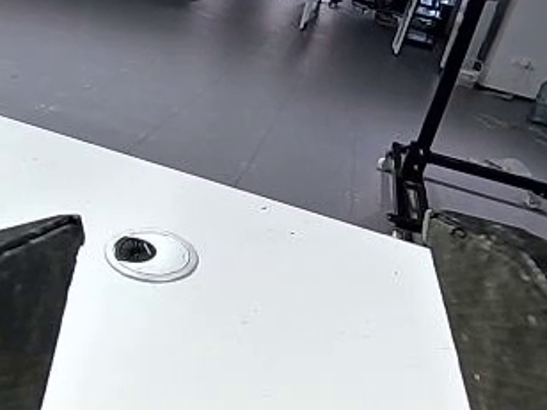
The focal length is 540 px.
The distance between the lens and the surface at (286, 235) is 422 millimetres.
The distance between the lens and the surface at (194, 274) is 347 millimetres.
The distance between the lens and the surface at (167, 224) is 394 millimetres.
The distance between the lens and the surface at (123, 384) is 255 millimetres.
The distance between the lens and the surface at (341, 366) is 306 millimetres.
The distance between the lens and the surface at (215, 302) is 327 millimetres.
